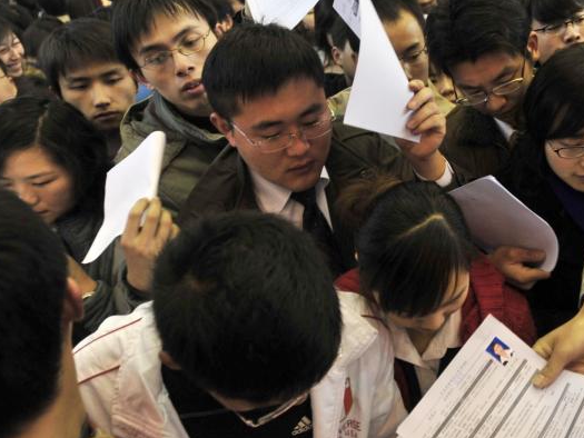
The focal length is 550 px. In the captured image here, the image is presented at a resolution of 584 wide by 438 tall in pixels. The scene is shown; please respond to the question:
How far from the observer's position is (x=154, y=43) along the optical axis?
1711mm

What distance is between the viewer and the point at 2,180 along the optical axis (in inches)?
58.8

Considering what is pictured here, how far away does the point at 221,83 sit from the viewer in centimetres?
125

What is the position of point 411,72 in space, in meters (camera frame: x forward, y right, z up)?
(1.81, 0.40, 0.49)

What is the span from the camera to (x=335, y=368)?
0.96 m

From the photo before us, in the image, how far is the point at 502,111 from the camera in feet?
4.75

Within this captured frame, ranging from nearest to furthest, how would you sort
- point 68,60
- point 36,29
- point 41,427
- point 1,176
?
1. point 41,427
2. point 1,176
3. point 68,60
4. point 36,29

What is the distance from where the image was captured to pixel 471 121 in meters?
1.55

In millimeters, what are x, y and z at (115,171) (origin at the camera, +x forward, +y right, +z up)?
(1128, -339, 92)

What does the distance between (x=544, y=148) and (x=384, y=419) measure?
2.31ft

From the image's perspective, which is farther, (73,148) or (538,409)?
(73,148)

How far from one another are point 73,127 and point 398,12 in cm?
104

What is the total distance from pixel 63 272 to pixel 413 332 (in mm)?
710

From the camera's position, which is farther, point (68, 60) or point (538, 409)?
point (68, 60)

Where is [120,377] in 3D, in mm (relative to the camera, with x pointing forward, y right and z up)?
(962, -281, -265)

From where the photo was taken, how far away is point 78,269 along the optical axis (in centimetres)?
133

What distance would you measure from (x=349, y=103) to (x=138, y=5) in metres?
1.04

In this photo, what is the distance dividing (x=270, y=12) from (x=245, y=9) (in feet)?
6.43

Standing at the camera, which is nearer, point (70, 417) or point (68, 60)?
point (70, 417)

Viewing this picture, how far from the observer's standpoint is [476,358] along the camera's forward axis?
0.98 metres

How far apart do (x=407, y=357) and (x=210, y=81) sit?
29.4 inches

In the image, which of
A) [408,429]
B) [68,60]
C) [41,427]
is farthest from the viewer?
[68,60]

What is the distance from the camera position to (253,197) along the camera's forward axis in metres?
1.36
